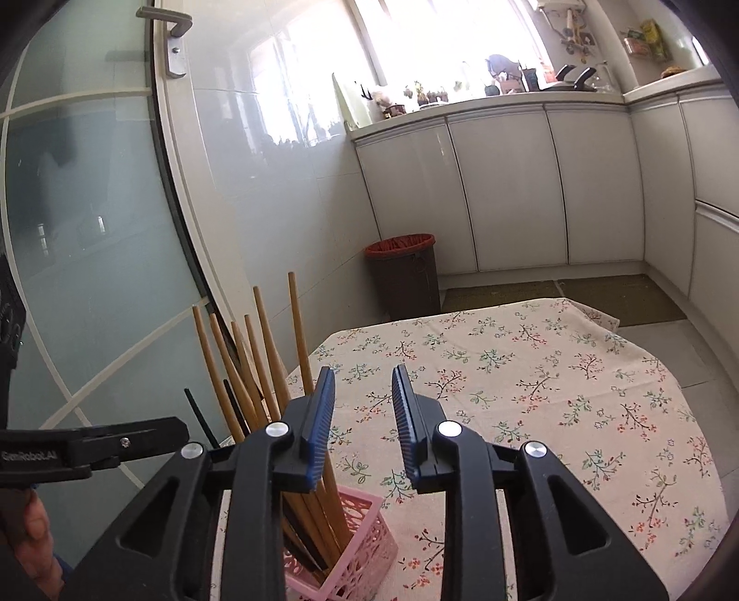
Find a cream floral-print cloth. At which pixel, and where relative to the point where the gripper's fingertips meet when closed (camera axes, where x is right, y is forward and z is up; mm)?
(554,393), offset (226, 143, -67)

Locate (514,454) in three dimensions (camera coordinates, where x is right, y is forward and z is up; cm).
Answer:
(4.5, 6.8, -4.4)

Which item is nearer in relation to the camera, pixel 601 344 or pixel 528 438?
pixel 528 438

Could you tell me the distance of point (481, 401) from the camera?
30.9cm

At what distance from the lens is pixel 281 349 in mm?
661

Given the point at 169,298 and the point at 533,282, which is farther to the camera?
the point at 533,282

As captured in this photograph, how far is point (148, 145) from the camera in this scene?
274 mm

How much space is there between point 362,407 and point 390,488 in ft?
0.437

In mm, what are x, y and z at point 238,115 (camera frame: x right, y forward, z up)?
(-307, 531, 465)

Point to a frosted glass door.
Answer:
[69,208]

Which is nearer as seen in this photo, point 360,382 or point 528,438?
point 528,438

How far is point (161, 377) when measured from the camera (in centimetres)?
30.1

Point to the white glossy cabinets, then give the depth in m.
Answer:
[508, 185], 0.910 m

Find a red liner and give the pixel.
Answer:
(401, 246)

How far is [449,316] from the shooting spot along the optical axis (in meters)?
0.490

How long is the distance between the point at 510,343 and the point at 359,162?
1.014m

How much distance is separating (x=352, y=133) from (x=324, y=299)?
2.405ft

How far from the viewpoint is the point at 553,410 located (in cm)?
25.3

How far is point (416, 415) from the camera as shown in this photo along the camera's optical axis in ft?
0.279

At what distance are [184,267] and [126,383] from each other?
0.616 feet

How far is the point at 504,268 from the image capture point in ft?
3.535
